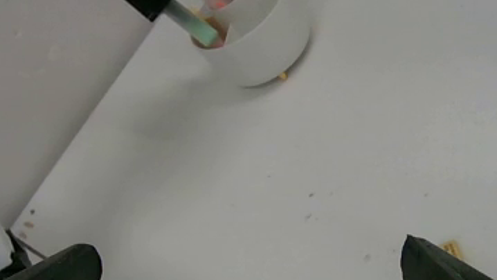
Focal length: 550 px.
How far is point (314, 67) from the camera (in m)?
0.713
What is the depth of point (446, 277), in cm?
11.3
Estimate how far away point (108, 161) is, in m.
0.853
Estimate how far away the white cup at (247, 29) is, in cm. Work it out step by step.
Physical size ≈ 13.4 cm
Edge pixels: (203, 55), (296, 2)
Size in pixels = √((296 − 203)² + (55 − 2)²) = 107 px
Depth = focal length × physical size ÷ size in pixels = 550 × 13.4 ÷ 107 = 68.9 cm
